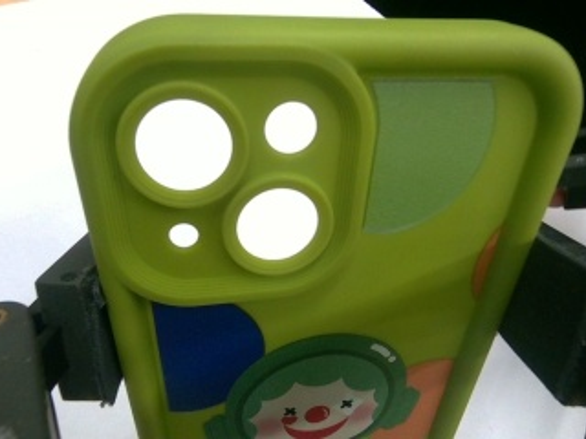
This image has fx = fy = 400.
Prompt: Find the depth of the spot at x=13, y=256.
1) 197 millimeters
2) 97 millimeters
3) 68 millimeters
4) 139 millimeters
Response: 1)

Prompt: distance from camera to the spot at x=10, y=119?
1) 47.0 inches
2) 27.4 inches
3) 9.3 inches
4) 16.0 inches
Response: 3)

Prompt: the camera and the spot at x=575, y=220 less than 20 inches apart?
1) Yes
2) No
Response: 1)

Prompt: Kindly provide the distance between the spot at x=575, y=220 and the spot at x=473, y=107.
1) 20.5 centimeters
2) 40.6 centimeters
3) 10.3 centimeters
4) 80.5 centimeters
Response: 2)

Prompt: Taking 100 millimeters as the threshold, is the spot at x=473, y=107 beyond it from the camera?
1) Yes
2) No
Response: 2)

